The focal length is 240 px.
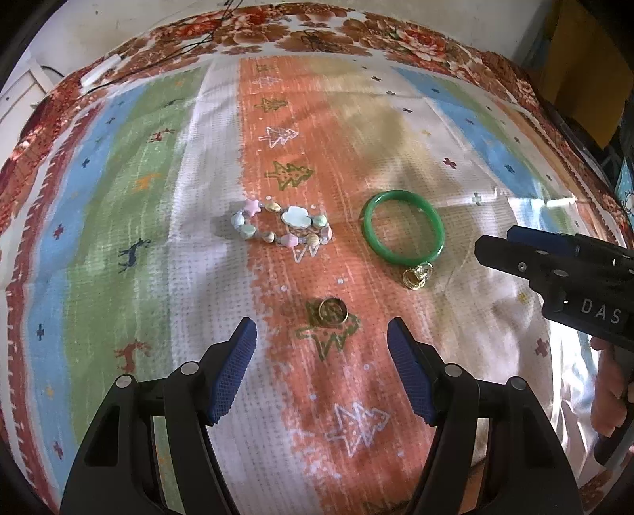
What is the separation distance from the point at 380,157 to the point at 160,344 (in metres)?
0.251

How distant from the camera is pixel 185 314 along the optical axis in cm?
14.0

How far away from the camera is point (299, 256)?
171 mm

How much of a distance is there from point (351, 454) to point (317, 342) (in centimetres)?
7.8

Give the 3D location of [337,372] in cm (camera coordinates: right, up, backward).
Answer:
(1.0, -6.8, -13.9)

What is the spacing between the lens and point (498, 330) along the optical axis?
0.162m

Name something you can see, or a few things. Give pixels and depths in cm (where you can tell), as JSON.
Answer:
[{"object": "striped cloth", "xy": [119, 206], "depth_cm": 16.6}, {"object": "bead bracelet", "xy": [282, 227]}]

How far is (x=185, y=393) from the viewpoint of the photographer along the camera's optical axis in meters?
0.061

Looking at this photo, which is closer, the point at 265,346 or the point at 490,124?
the point at 265,346

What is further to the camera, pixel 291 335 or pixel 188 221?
pixel 188 221

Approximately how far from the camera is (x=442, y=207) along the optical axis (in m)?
0.208

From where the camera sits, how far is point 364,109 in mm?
270

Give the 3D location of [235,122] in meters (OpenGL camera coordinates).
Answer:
(-0.098, 0.158, -0.231)

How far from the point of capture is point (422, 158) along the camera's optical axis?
0.235 meters

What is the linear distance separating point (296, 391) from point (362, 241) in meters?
0.117

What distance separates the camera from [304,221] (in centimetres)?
18.2

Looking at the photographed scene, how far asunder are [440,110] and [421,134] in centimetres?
12.1

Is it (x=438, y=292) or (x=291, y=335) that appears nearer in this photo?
(x=291, y=335)
